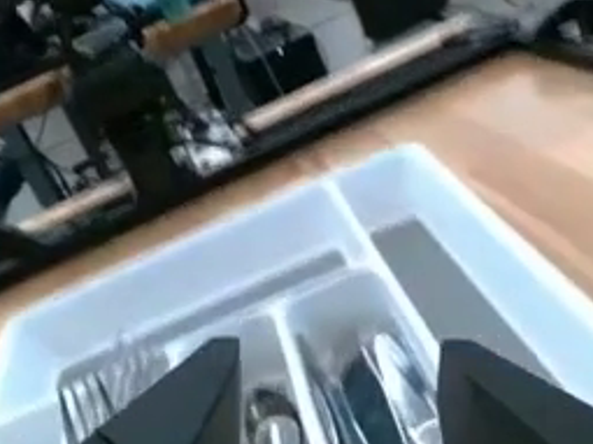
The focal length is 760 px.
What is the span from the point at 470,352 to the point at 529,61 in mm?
627

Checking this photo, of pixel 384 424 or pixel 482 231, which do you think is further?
pixel 482 231

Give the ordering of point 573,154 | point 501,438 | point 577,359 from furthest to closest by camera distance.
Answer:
1. point 573,154
2. point 577,359
3. point 501,438

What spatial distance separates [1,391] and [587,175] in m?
0.382

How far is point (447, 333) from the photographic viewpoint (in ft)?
1.226

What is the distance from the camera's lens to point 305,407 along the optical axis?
1.061 feet

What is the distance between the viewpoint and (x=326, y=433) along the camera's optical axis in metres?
0.325

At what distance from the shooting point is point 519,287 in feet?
1.120

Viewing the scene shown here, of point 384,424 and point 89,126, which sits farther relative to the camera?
point 89,126

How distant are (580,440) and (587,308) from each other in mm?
225

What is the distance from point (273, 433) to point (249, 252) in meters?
0.197

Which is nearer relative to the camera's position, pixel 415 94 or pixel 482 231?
pixel 482 231

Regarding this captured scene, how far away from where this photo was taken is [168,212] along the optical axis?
75.2 centimetres

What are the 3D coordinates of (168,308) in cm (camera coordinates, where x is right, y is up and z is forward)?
(-8.7, -5.9, 50.9)

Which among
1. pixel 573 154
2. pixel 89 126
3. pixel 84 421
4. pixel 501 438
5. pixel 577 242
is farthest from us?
pixel 89 126

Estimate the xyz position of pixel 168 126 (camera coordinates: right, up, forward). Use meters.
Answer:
(-0.124, 0.091, 0.730)

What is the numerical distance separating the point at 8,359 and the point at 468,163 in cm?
34.2

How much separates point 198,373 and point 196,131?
78.3cm

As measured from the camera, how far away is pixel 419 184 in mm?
478

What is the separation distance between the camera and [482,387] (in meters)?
0.089

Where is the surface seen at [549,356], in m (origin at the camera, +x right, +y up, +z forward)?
(0.109, -0.059, 0.329)

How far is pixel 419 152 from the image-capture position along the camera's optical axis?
468mm

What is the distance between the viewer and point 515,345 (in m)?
0.347
